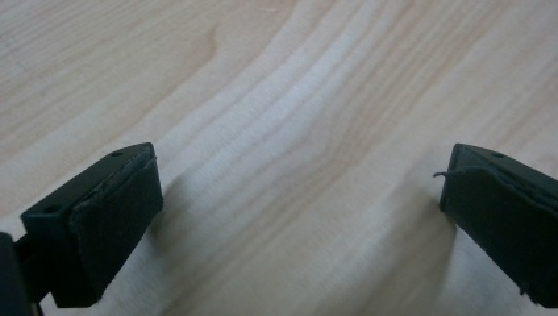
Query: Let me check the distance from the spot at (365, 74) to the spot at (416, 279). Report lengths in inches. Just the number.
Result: 3.4
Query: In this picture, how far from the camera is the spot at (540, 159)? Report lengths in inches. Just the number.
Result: 4.5
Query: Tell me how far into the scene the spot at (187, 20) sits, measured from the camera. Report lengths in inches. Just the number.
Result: 5.5
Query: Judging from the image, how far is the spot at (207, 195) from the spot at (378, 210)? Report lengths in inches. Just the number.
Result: 2.5
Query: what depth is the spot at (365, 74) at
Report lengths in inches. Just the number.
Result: 5.1
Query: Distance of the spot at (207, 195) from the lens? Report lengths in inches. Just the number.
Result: 4.1
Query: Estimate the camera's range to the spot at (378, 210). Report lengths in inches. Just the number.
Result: 4.1
